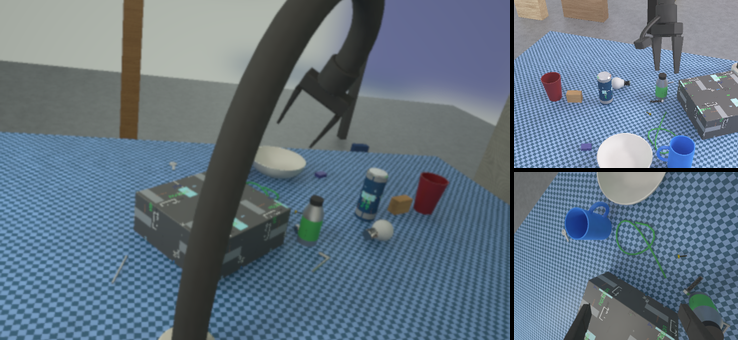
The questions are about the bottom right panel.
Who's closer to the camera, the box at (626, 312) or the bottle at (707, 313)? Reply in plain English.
Checking the box at (626, 312) against the bottle at (707, 313), the one with less depth is the bottle.

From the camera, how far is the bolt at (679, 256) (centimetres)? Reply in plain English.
The camera is separated from the bolt at (679, 256) by 28.4 centimetres.

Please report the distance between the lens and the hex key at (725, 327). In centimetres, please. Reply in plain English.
Measured from the camera, the hex key at (725, 327) is 26.7 centimetres away.

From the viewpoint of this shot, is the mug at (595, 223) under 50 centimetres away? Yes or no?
yes

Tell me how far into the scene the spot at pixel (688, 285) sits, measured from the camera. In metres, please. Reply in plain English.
In this image, the depth of the spot at pixel (688, 285) is roughly 0.290 metres.

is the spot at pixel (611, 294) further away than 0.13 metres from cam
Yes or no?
yes

